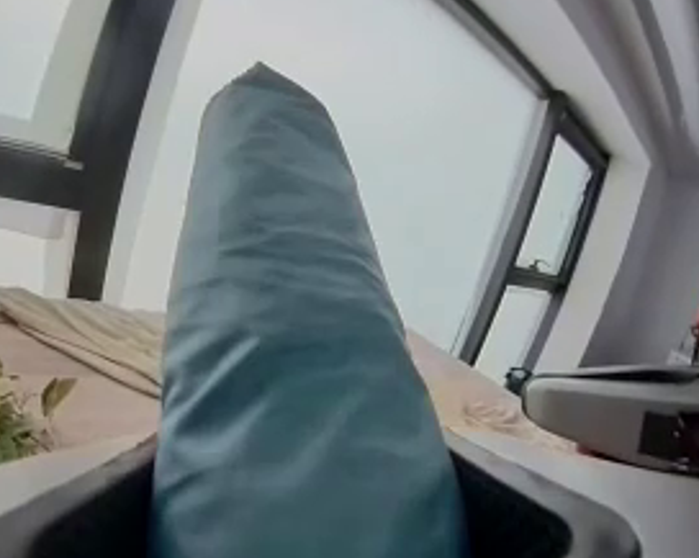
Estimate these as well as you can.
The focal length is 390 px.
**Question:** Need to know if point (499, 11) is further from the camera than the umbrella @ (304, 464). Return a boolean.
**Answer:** true

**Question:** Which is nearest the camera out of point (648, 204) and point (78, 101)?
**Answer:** point (78, 101)

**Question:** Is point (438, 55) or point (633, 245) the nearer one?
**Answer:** point (438, 55)

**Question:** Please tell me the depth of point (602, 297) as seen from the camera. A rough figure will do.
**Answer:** around 2.3 meters

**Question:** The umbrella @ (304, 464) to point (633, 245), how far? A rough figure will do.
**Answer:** around 2.9 meters

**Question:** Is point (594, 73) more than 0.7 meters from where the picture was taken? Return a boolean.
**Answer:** true

